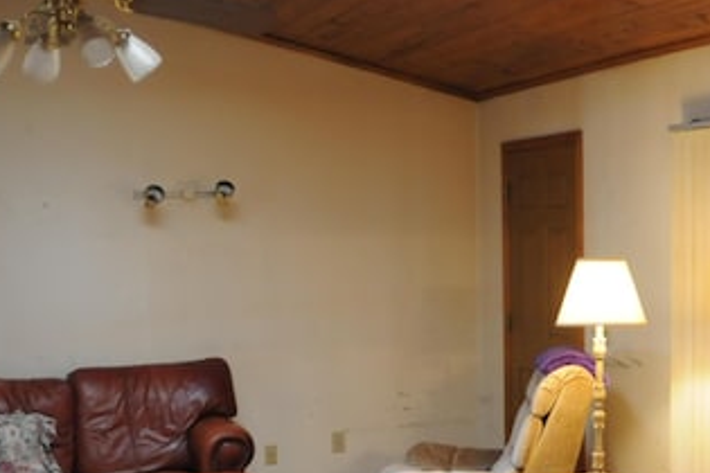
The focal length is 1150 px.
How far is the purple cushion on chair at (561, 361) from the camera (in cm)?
499.2
